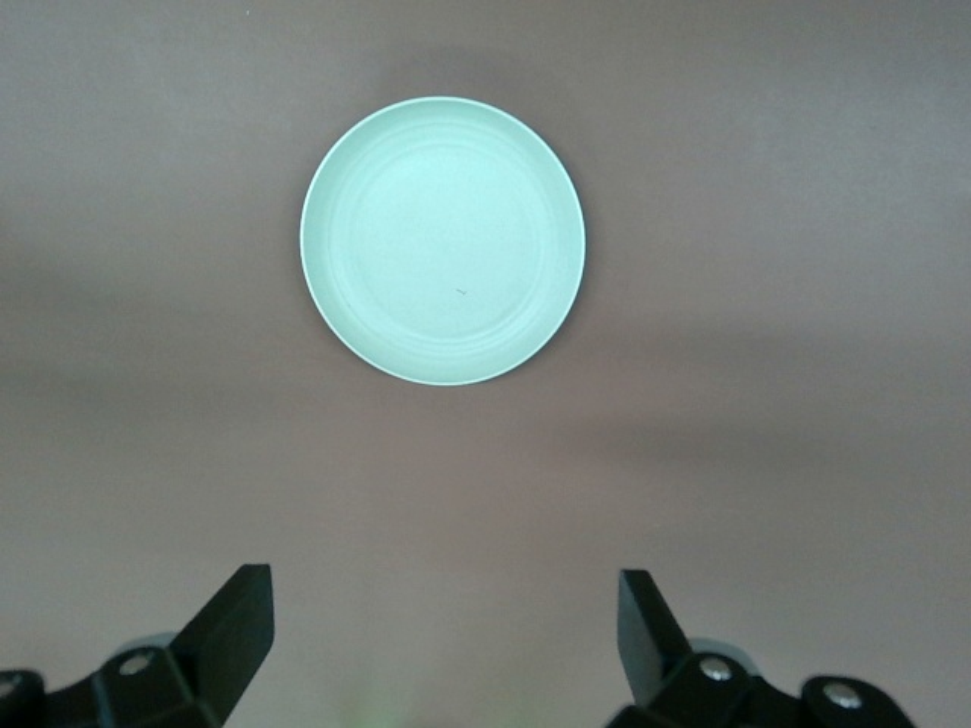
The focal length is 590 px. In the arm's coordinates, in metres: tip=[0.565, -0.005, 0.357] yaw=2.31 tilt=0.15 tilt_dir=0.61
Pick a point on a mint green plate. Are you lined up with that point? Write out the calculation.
Mint green plate: at (442, 241)
Spot straight below the gripper: (479, 329)
Gap right in the image: about -0.030 m
Gap up in the image: about 0.074 m
Image right, in the arm's axes = (cos(yaw), sin(yaw)) = (cos(2.31), sin(2.31)) = (-0.674, 0.739)
Image up, in the arm's axes = (-sin(yaw), cos(yaw)) = (-0.739, -0.674)
Move = gap right * image right + gap up * image up = -0.030 * (-0.674, 0.739) + 0.074 * (-0.739, -0.674) = (-0.034, -0.072) m
Target = tip + move = (0.565, -0.005) + (-0.034, -0.072) = (0.531, -0.077) m
Length of the move = sqrt((-0.034)^2 + (-0.072)^2) = 0.080 m
Lined up (within 0.02 m)? 0.080 >= 0.02, so no
